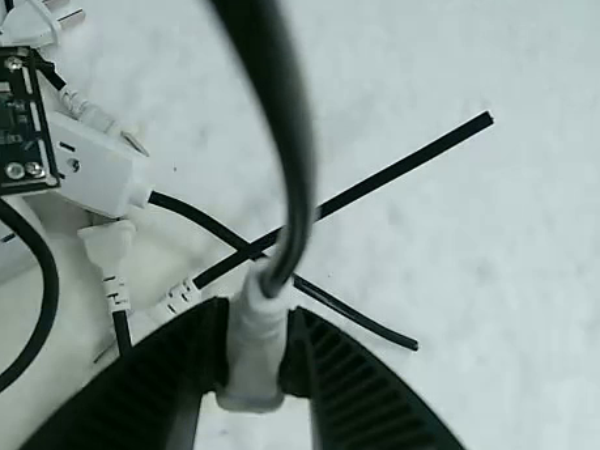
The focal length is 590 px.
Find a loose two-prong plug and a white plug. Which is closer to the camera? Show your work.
Loose two-prong plug: pixel (37, 24), depth: about 27.2 cm
White plug: pixel (251, 356), depth: about 12.4 cm
Compare the depths: 12.4 < 27.2
Closer: white plug
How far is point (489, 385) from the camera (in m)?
0.250
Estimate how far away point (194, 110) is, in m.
0.276
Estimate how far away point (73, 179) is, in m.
0.243
